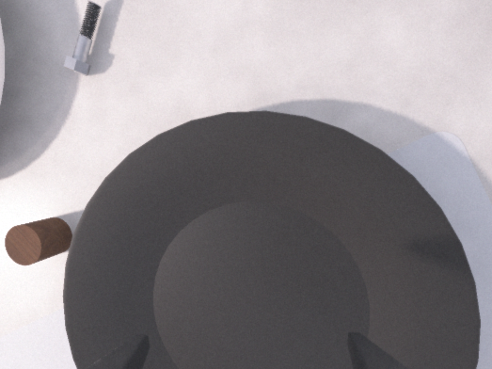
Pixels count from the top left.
### How much reach is still needed along the approach axis to get level with the bolt at column 84, row 40? (Unit: mm) Number only.
116

### how far to the spot at column 20, row 368 from gripper tips in each direction
(Unit: mm) Number only. Positive means right and down and forward.
(-177, 112, 79)

### How far must the jaws travel forward to reach the level of the spot at column 315, row 9? (Unit: mm) Number only.
110

### In image space from the wrist cam, does the gripper go up or down toward the bolt at column 84, row 40?
up

